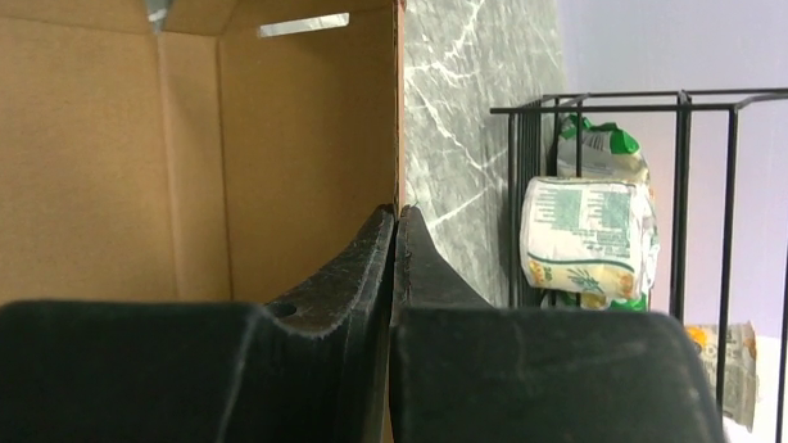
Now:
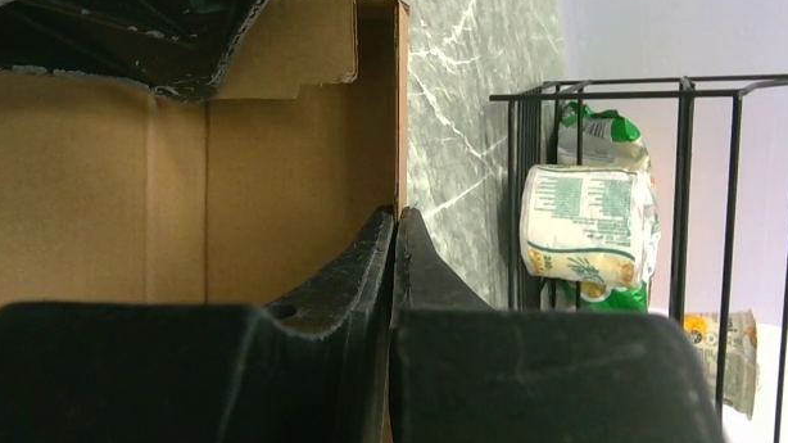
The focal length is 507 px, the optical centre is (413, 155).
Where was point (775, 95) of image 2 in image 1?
[772, 109]
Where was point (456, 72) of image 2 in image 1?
[457, 85]
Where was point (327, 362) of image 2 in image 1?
on the gripper
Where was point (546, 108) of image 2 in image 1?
[545, 121]
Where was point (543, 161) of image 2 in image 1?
[543, 173]
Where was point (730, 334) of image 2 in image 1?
[730, 346]
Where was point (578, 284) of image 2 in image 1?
[578, 295]
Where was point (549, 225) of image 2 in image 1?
[549, 236]
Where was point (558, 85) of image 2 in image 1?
[558, 98]
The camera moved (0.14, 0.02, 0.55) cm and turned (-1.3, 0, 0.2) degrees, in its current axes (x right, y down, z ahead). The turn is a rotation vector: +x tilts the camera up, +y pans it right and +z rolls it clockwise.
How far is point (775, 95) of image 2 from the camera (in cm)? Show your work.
Same point in image 1: (772, 109)
Lens distortion: small
Without the rotation = (772, 109) rotated by (1.3, 0, -0.2) degrees = (773, 96)
Parallax in x = 773 - 775 = -2 px, too small to triangulate
Estimated depth ≈ 56.3 cm
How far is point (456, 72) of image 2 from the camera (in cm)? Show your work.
Same point in image 1: (457, 85)
Lens distortion: small
Without the rotation = (457, 85) rotated by (1.3, 0, -0.2) degrees = (457, 73)
Parallax in x = 457 - 456 = 1 px, too small to triangulate
Estimated depth ≈ 37.0 cm
